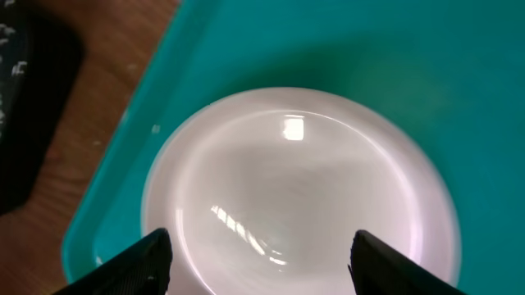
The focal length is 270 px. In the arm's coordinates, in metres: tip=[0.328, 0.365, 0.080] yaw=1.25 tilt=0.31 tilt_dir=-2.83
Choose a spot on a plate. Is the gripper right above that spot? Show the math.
Plate: pixel (287, 170)
Going straight down, the gripper lands at: (283, 179)
Error right in the image ≈ 0.003 m
Error up in the image ≈ 0.005 m
Image right, in the arm's axes = (cos(yaw), sin(yaw)) = (cos(1.25), sin(1.25)) = (0.315, 0.949)
Image up, in the arm's axes = (-sin(yaw), cos(yaw)) = (-0.949, 0.315)
Move = error right × image right + error up × image up = 0.003 × (0.315, 0.949) + 0.005 × (-0.949, 0.315) = (-0.004, 0.004) m
New position = tip + move = (0.328, 0.365) + (-0.004, 0.004) = (0.324, 0.369) m
Distance to move = √((-0.004)² + 0.004²) = 0.006 m
Lined up (within 0.02 m)? 0.006 < 0.02, so yes
